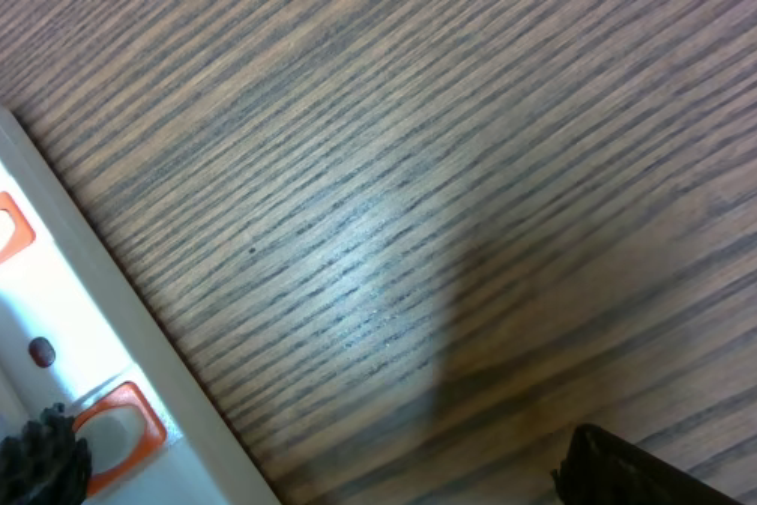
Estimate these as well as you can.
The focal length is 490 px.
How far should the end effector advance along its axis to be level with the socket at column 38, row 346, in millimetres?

17 millimetres.

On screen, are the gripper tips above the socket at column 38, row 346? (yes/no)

No.

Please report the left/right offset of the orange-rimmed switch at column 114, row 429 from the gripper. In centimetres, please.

Left by 4.6 centimetres.

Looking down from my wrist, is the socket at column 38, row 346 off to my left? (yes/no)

Yes.

